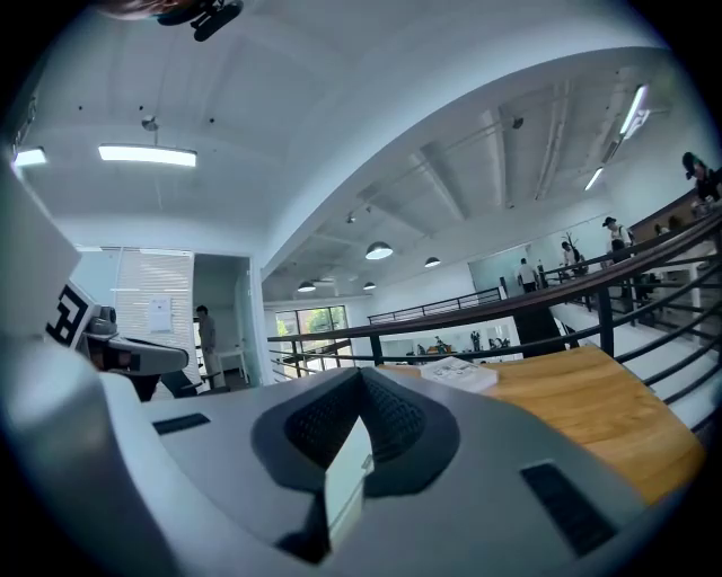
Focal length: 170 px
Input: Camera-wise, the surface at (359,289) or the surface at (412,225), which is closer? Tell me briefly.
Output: Going with the surface at (412,225).
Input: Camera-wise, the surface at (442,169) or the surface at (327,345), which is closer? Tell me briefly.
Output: Going with the surface at (442,169).
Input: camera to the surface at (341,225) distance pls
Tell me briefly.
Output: Close to 449 cm.
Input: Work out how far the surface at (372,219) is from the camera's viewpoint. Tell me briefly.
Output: Estimated at 457 cm.
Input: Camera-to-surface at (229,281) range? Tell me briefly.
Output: It's about 380 cm away.
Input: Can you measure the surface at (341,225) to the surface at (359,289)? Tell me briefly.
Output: Somewhere around 361 cm.
